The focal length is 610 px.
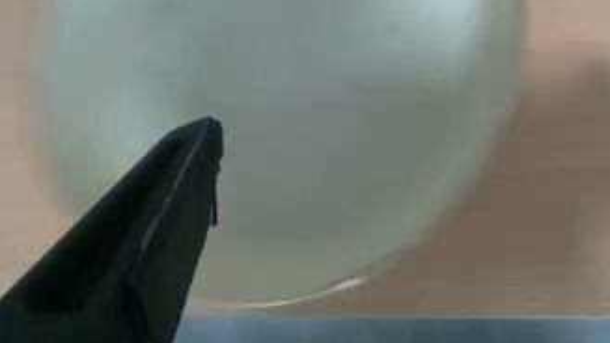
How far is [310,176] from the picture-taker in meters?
0.207

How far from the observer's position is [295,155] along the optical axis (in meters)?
0.207

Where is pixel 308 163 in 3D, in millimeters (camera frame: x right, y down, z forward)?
(2, -3, 207)

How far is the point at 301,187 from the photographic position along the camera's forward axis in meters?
0.207

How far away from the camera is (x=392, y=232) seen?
0.195 metres

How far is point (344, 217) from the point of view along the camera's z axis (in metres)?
0.202

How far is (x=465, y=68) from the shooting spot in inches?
7.49

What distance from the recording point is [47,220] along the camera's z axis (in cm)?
24.3

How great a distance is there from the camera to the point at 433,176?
0.193m

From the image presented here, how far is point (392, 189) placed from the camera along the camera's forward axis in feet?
0.652
